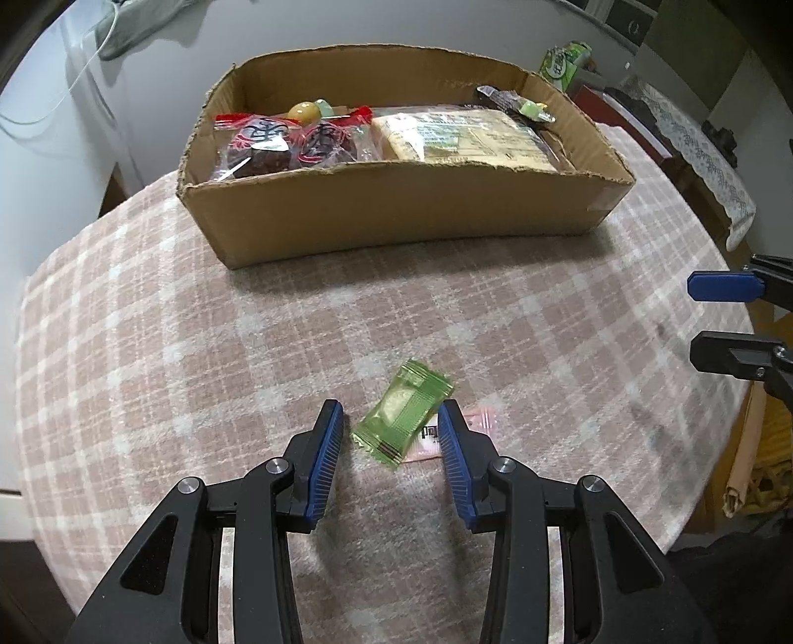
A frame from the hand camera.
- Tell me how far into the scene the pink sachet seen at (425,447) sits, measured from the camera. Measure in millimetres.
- 123mm.
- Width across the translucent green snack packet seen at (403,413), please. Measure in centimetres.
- 2.3cm.
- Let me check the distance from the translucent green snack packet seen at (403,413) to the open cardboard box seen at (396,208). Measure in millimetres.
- 90mm.
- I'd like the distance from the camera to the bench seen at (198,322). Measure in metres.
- 0.136m.
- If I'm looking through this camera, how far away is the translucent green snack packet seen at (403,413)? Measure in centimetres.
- 12.7cm.
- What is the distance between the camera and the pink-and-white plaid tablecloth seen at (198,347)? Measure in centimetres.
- 13.1cm.
